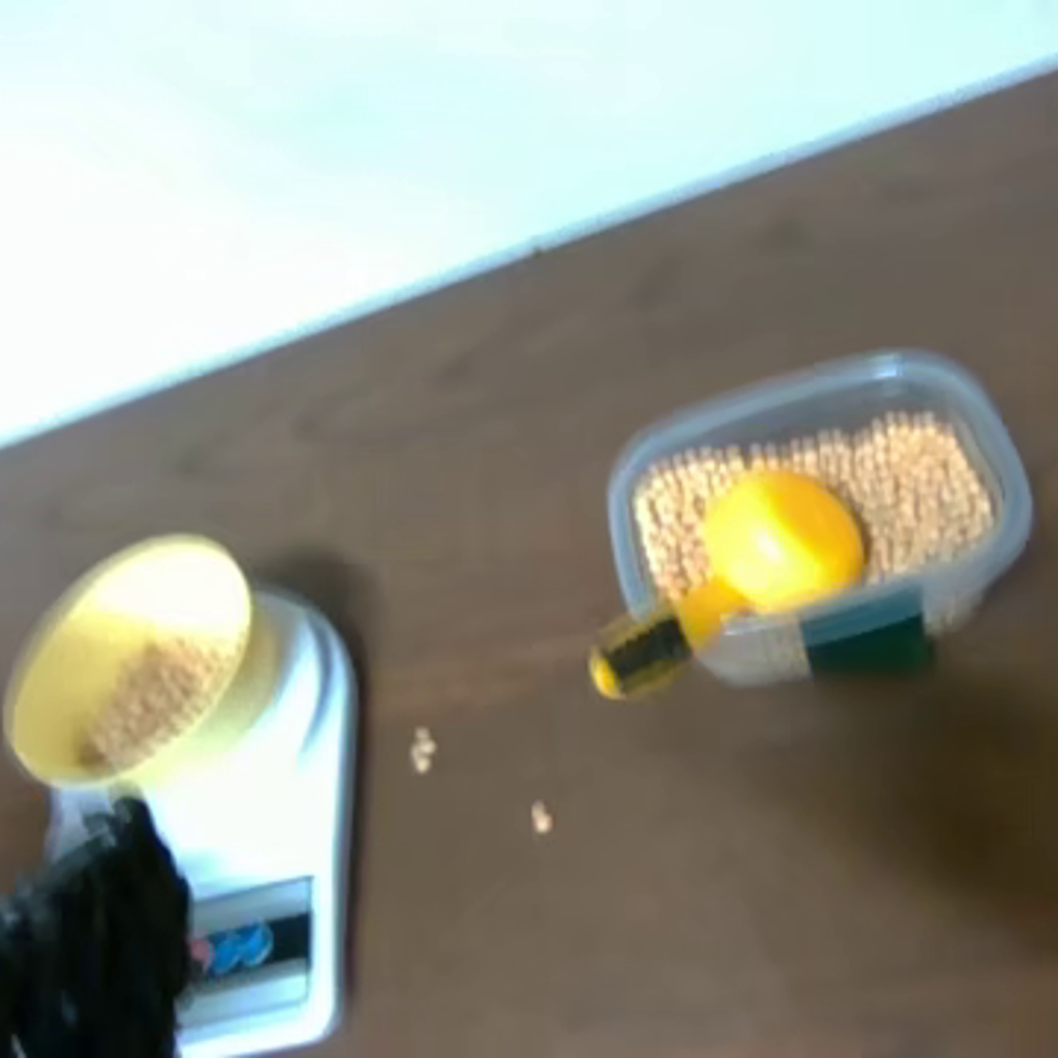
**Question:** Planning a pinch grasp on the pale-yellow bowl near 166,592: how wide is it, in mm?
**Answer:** 123 millimeters

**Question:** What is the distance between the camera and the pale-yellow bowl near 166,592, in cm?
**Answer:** 46.1 centimeters

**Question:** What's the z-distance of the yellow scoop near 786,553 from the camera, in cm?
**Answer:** 35.6 centimeters

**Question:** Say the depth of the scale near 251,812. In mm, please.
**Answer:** 415 millimeters

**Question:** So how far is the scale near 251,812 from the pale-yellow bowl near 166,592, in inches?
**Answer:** 4.7 inches

